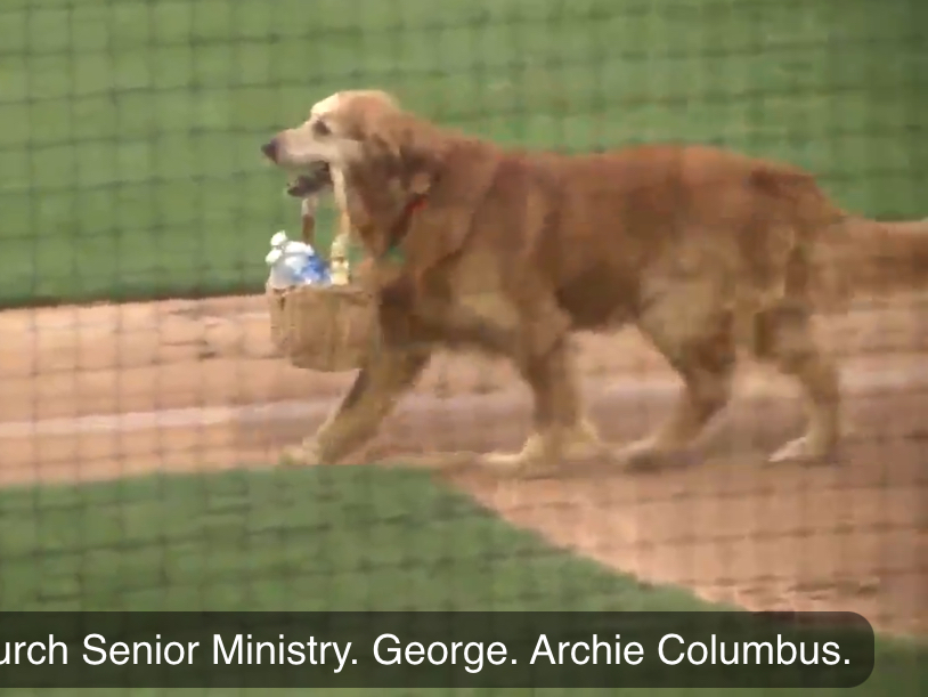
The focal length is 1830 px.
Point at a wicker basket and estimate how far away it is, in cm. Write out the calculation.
Position in the image: (323, 315)
Edges: (320, 370), (342, 216)
Span in pixels = √((342 − 320)² + (370 − 216)²) = 156 px
True span ≈ 28.0 cm
Depth = focal length × true span ÷ span in pixels = 1830 × 28.0 ÷ 156 = 328.5 cm
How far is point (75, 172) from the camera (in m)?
3.42
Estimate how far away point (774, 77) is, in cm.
334.4
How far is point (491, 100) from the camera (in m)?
3.33
